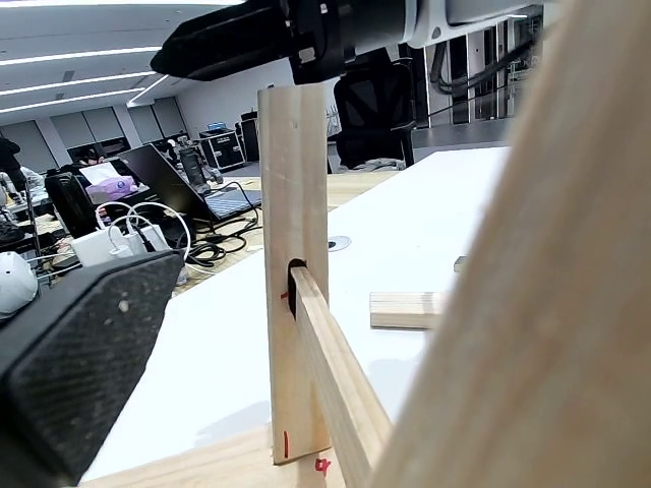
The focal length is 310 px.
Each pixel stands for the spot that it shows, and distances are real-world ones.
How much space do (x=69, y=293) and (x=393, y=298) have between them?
1.024 ft

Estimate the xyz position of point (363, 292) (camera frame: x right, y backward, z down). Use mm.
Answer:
(52, -397, 52)

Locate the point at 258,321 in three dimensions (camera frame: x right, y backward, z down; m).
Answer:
(-0.081, -0.385, 0.087)

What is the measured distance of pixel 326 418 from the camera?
0.082m

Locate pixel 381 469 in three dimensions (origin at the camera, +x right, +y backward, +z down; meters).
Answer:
(0.010, -0.054, 0.038)

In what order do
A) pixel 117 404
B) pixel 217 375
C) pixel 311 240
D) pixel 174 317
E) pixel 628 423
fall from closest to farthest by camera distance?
pixel 628 423
pixel 117 404
pixel 311 240
pixel 217 375
pixel 174 317

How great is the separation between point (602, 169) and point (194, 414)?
32.0 cm

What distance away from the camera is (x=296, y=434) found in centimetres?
16.4

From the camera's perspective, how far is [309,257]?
0.136 meters

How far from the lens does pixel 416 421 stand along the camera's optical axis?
0.057 metres

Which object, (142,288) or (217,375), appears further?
(217,375)

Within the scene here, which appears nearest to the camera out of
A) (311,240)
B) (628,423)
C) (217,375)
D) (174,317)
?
(628,423)

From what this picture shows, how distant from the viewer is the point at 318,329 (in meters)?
0.094

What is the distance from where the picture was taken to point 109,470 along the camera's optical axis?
9.43 inches

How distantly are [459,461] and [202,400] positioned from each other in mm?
291

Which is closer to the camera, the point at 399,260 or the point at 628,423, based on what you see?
the point at 628,423

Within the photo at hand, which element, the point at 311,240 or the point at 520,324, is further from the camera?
the point at 311,240

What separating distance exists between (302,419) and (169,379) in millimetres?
226

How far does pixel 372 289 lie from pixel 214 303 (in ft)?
0.756

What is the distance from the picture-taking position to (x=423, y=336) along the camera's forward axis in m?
0.303

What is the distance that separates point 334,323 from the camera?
97 mm

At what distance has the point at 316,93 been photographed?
0.408 feet
